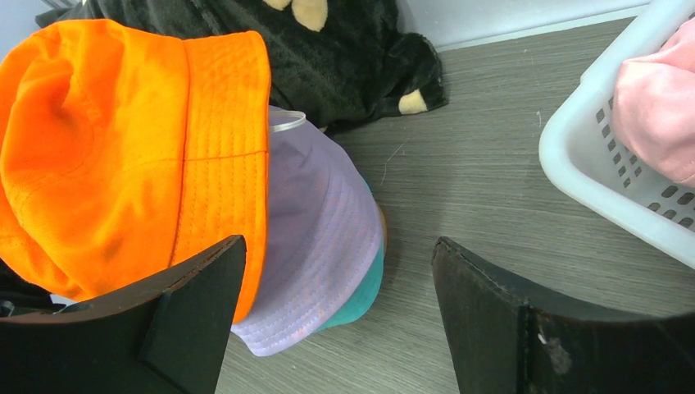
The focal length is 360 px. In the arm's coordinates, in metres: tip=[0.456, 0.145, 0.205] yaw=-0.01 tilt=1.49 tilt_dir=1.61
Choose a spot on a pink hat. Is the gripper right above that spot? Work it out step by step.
Pink hat: at (655, 86)
Spot straight below the gripper: (464, 337)
Gap right in the image ≈ 0.145 m
Gap up in the image ≈ 0.074 m
Image right, in the arm's axes = (cos(yaw), sin(yaw)) = (cos(-0.01), sin(-0.01)) = (1.000, -0.010)
Image up, in the arm's axes = (-sin(yaw), cos(yaw)) = (0.010, 1.000)
Move = gap right × image right + gap up × image up = 0.145 × (1.000, -0.010) + 0.074 × (0.010, 1.000) = (0.146, 0.073) m
New position = tip + move = (0.456, 0.145) + (0.146, 0.073) = (0.602, 0.218) m
Distance to move = √(0.146² + 0.073²) = 0.163 m
Lined up (within 0.02 m)? 0.163 ≥ 0.02, so no
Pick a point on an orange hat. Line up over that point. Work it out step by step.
Orange hat: at (134, 107)
Spot straight below the gripper: (464, 337)
Gap right in the image ≈ -0.109 m
Gap up in the image ≈ 0.097 m
Image right, in the arm's axes = (cos(yaw), sin(yaw)) = (cos(-0.01), sin(-0.01)) = (1.000, -0.010)
Image up, in the arm's axes = (-sin(yaw), cos(yaw)) = (0.010, 1.000)
Move = gap right × image right + gap up × image up = -0.109 × (1.000, -0.010) + 0.097 × (0.010, 1.000) = (-0.108, 0.098) m
New position = tip + move = (0.456, 0.145) + (-0.108, 0.098) = (0.348, 0.243) m
Distance to move = √((-0.108)² + 0.098²) = 0.146 m
Lined up before the move (within 0.02 m)? 0.146 ≥ 0.02, so no
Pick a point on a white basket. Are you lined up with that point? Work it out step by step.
White basket: at (647, 211)
Spot straight below the gripper: (464, 337)
Gap right in the image ≈ 0.120 m
Gap up in the image ≈ 0.017 m
Image right, in the arm's axes = (cos(yaw), sin(yaw)) = (cos(-0.01), sin(-0.01)) = (1.000, -0.010)
Image up, in the arm's axes = (-sin(yaw), cos(yaw)) = (0.010, 1.000)
Move = gap right × image right + gap up × image up = 0.120 × (1.000, -0.010) + 0.017 × (0.010, 1.000) = (0.120, 0.016) m
New position = tip + move = (0.456, 0.145) + (0.120, 0.016) = (0.576, 0.161) m
Distance to move = √(0.120² + 0.016²) = 0.121 m
Lined up (within 0.02 m)? 0.121 ≥ 0.02, so no
